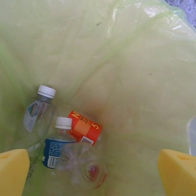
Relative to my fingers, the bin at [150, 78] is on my right.
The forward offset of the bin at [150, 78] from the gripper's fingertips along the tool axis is 5.1in.
